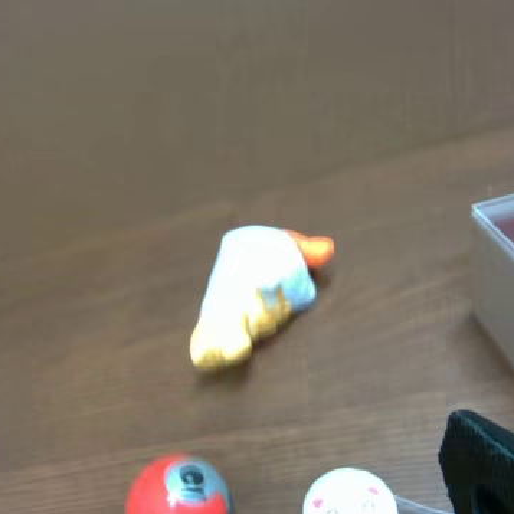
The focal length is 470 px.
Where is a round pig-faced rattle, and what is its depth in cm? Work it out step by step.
Location: (349, 494)
Edge pixels: (307, 493), (392, 493)
Span in pixels = 392 - 307 = 85 px
Real span: about 4.6 cm
Distance from the camera = focal length * real span / span in pixels = 470 * 4.6 / 85 = 25.4 cm
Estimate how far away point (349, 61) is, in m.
0.54
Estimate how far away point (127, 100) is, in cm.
56.4
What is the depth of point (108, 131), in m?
0.59
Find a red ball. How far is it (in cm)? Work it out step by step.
Location: (179, 488)
Edge pixels: (133, 485), (226, 485)
Span in pixels = 226 - 133 = 93 px
Real span: about 5.1 cm
Distance from the camera = focal length * real span / span in pixels = 470 * 5.1 / 93 = 25.8 cm
